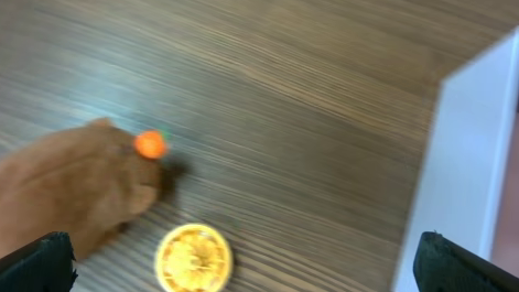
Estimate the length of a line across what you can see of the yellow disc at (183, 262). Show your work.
Real size: about 5.2 cm
Endpoints: (155, 262), (231, 262)
Size in the image = 231 - 155 = 76 px
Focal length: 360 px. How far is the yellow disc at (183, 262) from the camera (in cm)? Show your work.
Depth = focal length * real size / size in the image = 360 * 5.2 / 76 = 24.6 cm
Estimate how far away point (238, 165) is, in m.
0.290
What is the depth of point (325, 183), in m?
0.290
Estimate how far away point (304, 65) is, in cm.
32.2
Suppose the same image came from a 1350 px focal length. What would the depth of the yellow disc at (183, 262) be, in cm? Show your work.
Depth = focal length * real size / size in the image = 1350 * 5.2 / 76 = 92.4 cm
